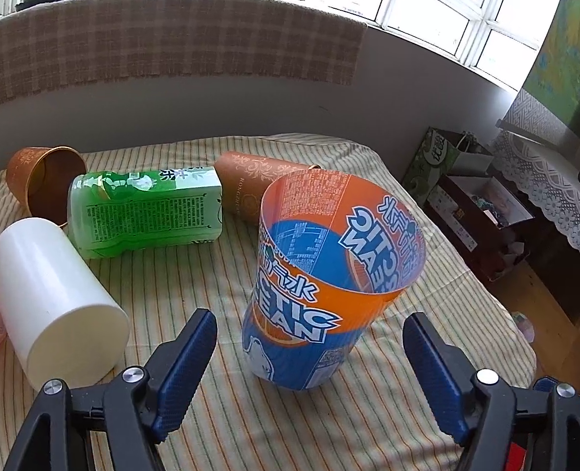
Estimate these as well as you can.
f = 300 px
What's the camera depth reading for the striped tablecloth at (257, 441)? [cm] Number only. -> 14.5
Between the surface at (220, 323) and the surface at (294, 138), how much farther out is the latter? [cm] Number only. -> 19.8
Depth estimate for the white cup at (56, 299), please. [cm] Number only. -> 10.7
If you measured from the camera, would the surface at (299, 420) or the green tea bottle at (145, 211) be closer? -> surface at (299, 420)
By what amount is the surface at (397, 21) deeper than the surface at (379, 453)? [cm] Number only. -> 100.7
